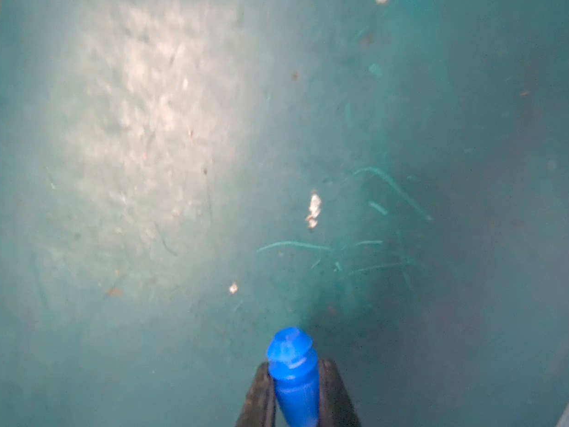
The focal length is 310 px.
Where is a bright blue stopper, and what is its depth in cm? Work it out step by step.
Pixel: (293, 378)
Opposite edges: (274, 382), (318, 377)
Size in the image = sqrt((318 - 274)**2 + (382 - 377)**2) = 44 px
Actual size ~ 1.2 cm
Depth = focal length * actual size / size in the image = 310 * 1.2 / 44 = 8.5 cm
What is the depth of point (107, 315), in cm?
12.2
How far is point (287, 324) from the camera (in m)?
0.127
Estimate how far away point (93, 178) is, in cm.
11.7
